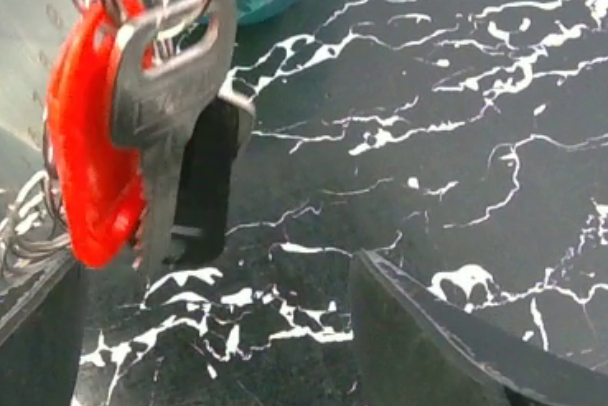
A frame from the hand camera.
To move the red-headed key at [91, 134] closer to the middle of the picture, which way would it have to go, right or left?
Answer: right
Panning which way, left or right, would carry the red-headed key at [91, 134] out of view before it ever reaches the centre?
Answer: right
